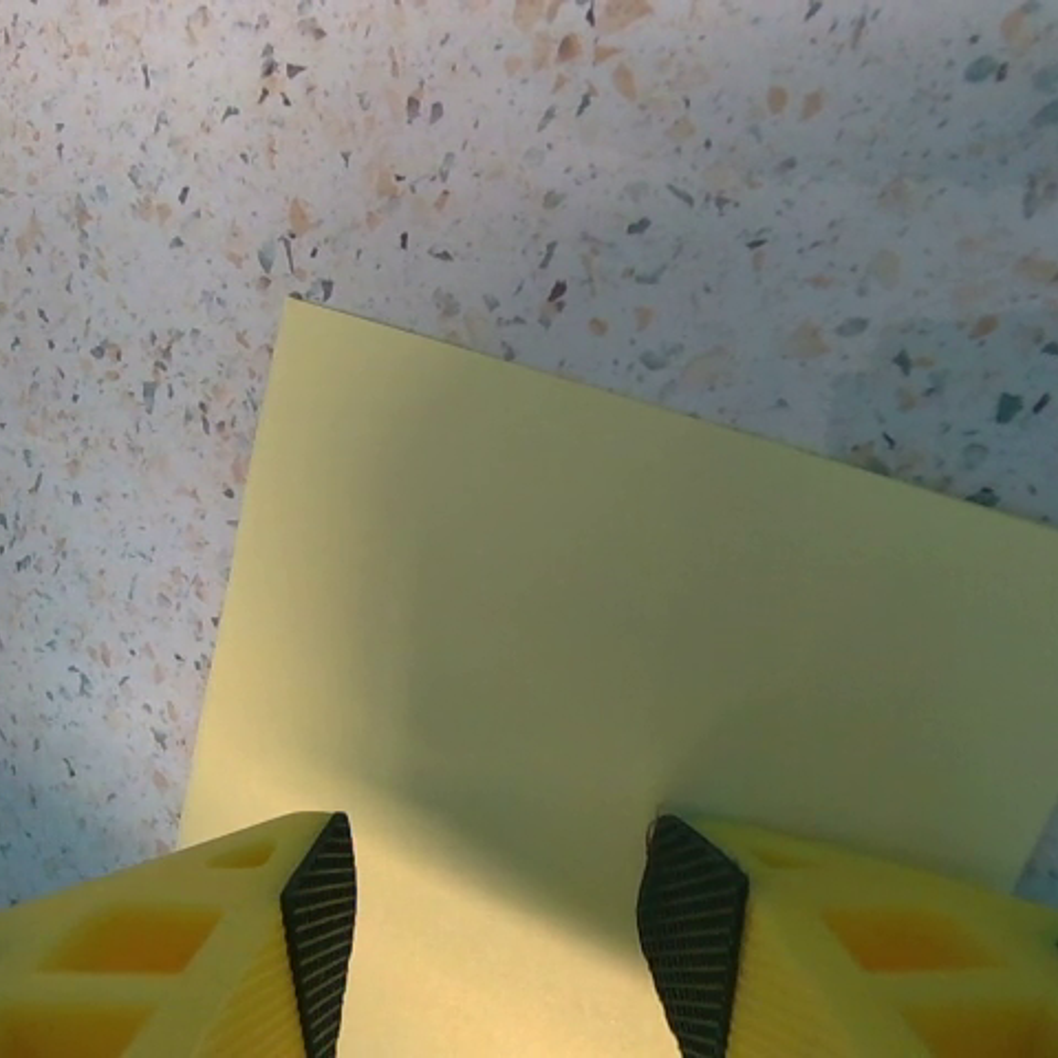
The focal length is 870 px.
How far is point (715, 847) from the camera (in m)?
0.079
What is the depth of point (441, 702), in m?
0.103
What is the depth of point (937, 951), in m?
0.067
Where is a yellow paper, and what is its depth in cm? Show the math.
Position in the image: (538, 607)
Opposite edges: (218, 645), (1010, 883)
Apparent size = √((1010 − 218)² + (883 − 645)²) = 827 px
Actual size ≈ 9.6 cm
Distance = focal length × actual size / apparent size = 870 × 9.6 / 827 = 10.1 cm
